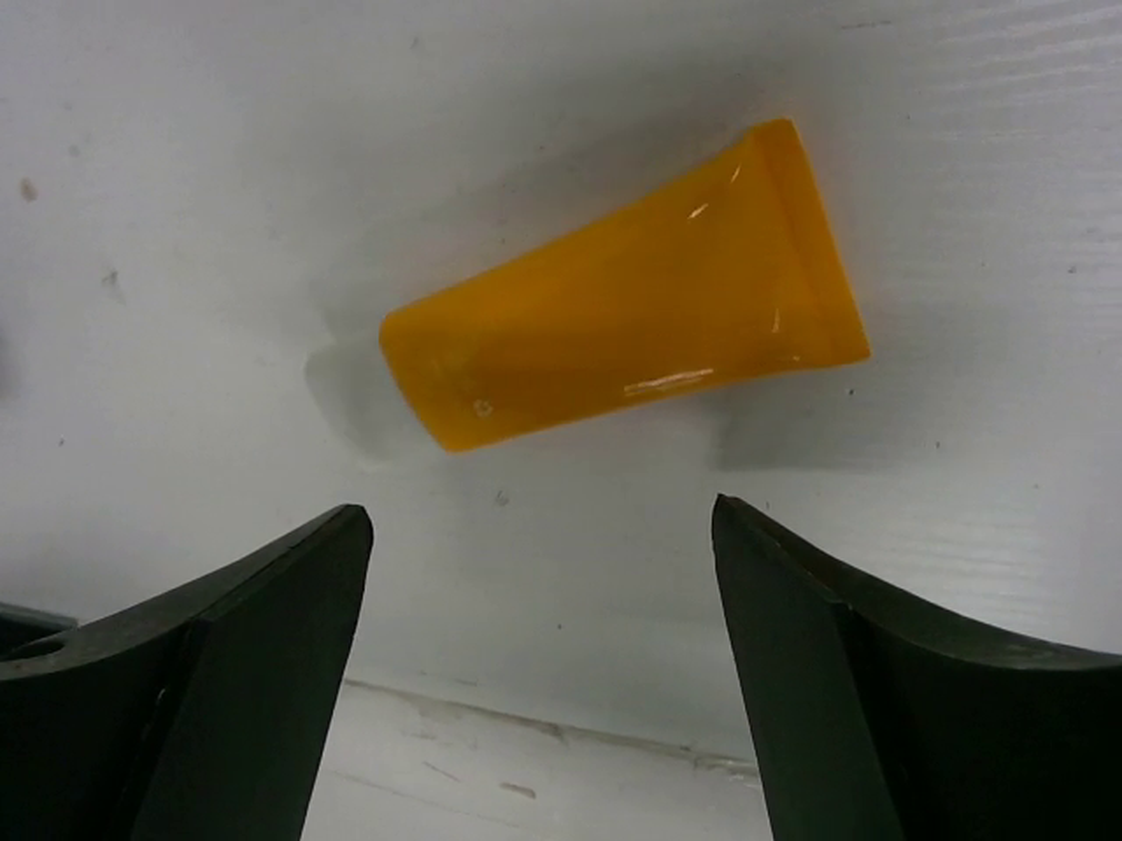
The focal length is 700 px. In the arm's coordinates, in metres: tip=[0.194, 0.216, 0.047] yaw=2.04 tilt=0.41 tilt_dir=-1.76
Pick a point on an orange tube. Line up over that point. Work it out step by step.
Orange tube: at (632, 316)
Spot straight below the gripper: (577, 445)
Gap right in the image ≈ 0.015 m
Gap up in the image ≈ 0.044 m
Image right, in the arm's axes = (cos(yaw), sin(yaw)) = (cos(2.04), sin(2.04)) = (-0.452, 0.892)
Image up, in the arm's axes = (-sin(yaw), cos(yaw)) = (-0.892, -0.452)
Move = gap right × image right + gap up × image up = 0.015 × (-0.452, 0.892) + 0.044 × (-0.892, -0.452) = (-0.046, -0.007) m
New position = tip + move = (0.194, 0.216) + (-0.046, -0.007) = (0.148, 0.209) m
Length of the move = √((-0.046)² + (-0.007)²) = 0.047 m
Lined up before the move (within 0.02 m)? 0.047 ≥ 0.02, so no
